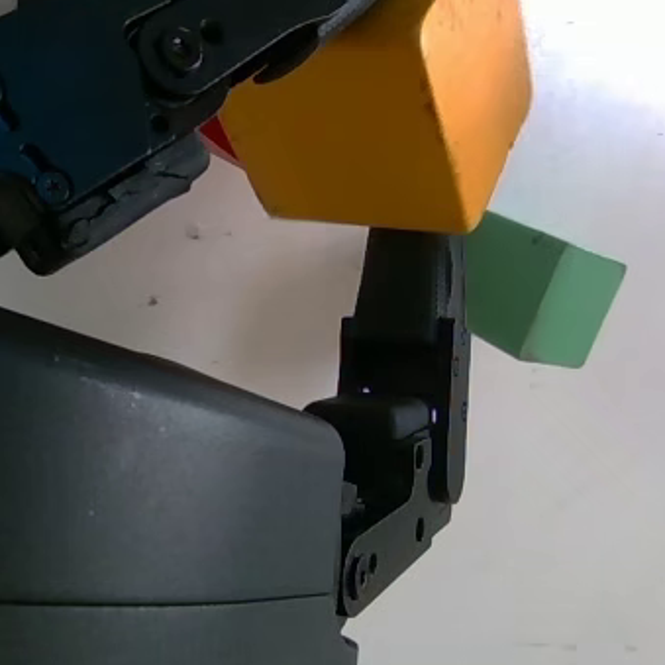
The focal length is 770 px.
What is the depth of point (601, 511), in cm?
41.5
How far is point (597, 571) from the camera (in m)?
0.43
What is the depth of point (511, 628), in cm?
40.1
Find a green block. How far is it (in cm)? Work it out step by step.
Position in the image: (540, 293)
Edges: (507, 352), (553, 237)
Apparent size = √((553 − 507)² + (352 − 237)²) = 124 px
Actual size ≈ 4.3 cm
Depth = focal length × actual size / apparent size = 770 × 4.3 / 124 = 26.7 cm
